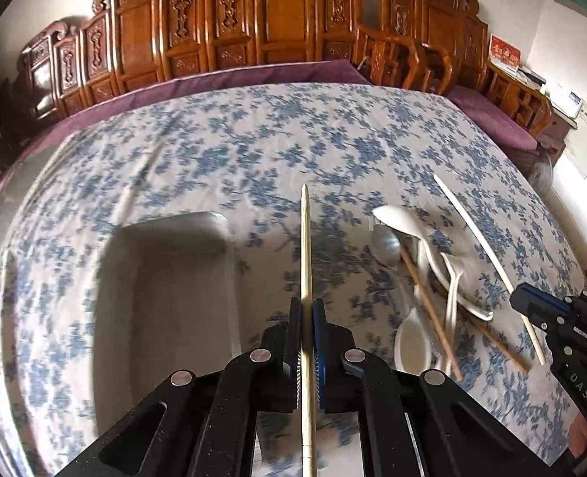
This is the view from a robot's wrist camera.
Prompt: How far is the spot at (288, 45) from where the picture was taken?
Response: Around 35.6 inches.

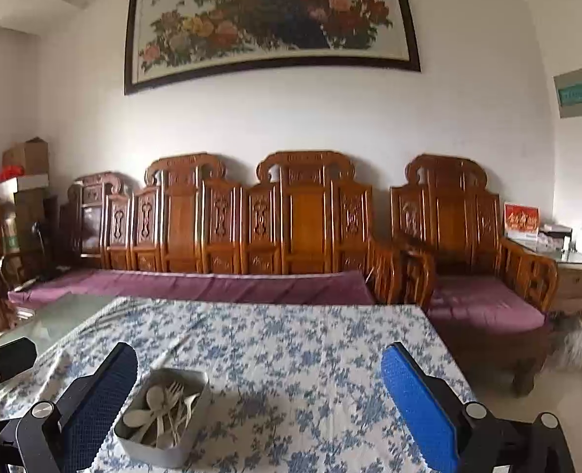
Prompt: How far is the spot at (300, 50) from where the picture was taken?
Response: Around 58.2 inches.

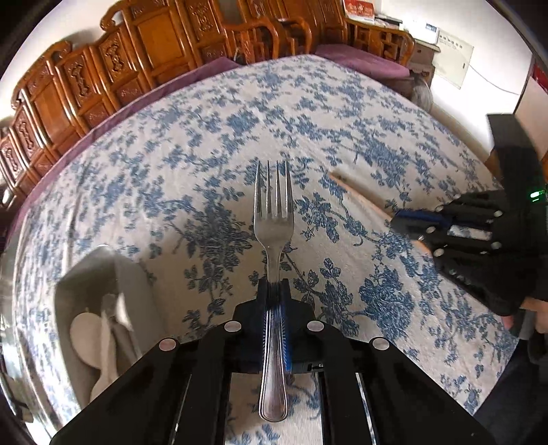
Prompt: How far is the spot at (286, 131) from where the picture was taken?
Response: Around 10.6 inches.

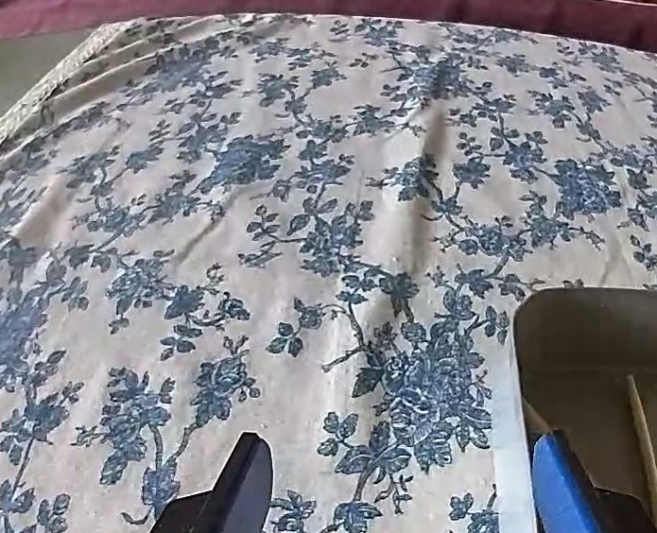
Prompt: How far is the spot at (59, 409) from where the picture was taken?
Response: Around 9.9 inches.

